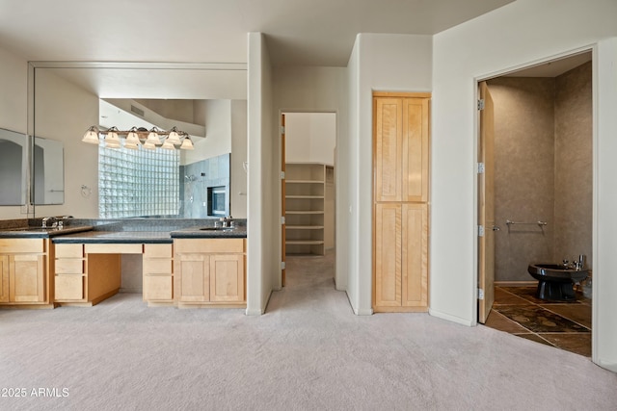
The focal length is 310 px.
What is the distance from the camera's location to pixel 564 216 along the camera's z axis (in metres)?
4.03

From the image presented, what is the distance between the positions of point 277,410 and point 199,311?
1.78 meters

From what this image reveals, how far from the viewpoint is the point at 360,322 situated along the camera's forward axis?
293 centimetres

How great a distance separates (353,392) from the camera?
188 cm

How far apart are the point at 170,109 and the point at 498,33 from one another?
359cm

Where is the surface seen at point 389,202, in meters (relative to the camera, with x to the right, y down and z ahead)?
(0.86, -0.03, 3.21)

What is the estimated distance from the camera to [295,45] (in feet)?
11.1

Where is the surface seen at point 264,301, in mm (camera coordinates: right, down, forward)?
(-471, 1034, 3279)

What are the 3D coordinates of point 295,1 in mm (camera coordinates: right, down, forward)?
(-111, -1750, 2617)

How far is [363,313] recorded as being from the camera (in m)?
3.13

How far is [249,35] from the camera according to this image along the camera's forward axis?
312 centimetres

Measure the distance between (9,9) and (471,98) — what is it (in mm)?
4272

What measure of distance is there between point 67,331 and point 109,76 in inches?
115

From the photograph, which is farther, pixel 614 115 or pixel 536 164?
pixel 536 164

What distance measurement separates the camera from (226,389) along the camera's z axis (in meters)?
1.90

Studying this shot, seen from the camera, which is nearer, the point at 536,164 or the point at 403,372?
the point at 403,372

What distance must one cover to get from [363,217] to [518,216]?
2526 mm

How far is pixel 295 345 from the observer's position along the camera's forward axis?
248cm

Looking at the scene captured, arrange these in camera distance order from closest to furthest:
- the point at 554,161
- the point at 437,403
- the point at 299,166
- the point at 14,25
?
the point at 437,403, the point at 14,25, the point at 554,161, the point at 299,166

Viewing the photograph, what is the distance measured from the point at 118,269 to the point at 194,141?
1857mm

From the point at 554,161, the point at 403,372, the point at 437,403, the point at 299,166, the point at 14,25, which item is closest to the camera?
the point at 437,403

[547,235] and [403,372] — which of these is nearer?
[403,372]

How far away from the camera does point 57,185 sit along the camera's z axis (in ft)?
12.4
